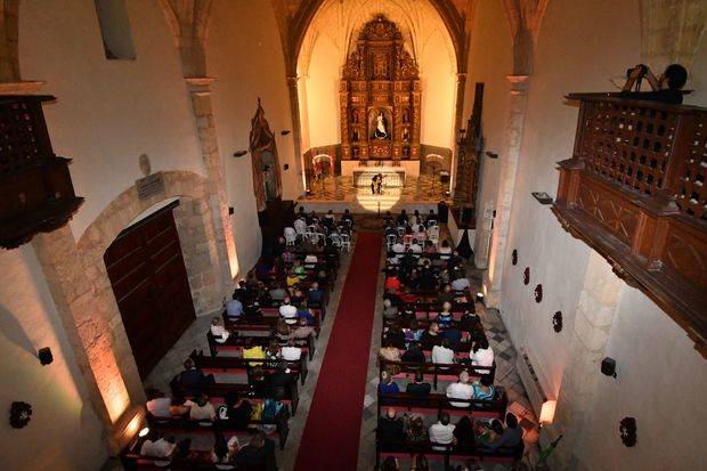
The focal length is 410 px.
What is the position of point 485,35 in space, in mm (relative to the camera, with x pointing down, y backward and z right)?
(-6648, -13500, 4388)

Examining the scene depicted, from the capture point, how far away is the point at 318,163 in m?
23.8

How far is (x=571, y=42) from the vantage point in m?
7.10

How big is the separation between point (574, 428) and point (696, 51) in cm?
530

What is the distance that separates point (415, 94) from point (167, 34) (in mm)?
16449

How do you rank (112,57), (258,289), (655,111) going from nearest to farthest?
(655,111)
(112,57)
(258,289)

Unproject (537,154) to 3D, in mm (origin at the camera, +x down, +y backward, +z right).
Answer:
(-1728, -8648, 3931)

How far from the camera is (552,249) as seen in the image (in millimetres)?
7648

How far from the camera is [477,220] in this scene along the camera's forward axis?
14734 millimetres

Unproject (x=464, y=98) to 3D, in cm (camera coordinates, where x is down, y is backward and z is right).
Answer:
(-622, -1842, 505)

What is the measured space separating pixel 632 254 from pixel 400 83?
21.2 meters

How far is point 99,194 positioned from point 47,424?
12.1 feet

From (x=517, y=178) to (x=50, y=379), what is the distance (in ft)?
33.6

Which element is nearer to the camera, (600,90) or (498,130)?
(600,90)

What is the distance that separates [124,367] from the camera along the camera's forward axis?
300 inches

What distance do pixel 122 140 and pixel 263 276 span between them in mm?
5558

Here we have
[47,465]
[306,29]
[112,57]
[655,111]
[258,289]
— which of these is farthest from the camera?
[306,29]

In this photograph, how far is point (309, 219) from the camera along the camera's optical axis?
16891mm

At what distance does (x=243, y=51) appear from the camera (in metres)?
12.8

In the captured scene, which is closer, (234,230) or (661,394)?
(661,394)

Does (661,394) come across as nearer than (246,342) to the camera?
Yes

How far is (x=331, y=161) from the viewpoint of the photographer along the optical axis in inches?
941

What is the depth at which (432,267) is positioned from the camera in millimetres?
12109
